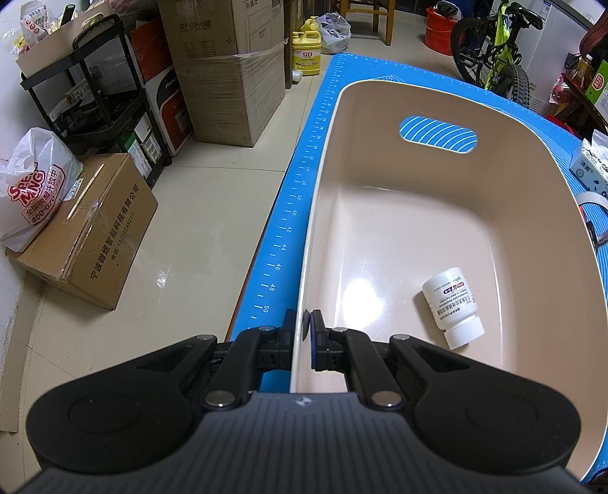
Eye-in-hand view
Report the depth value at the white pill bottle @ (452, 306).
19.6 cm

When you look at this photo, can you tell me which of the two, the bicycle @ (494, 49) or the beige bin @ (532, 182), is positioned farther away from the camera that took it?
the bicycle

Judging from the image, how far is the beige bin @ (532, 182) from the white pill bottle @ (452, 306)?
14.7 cm

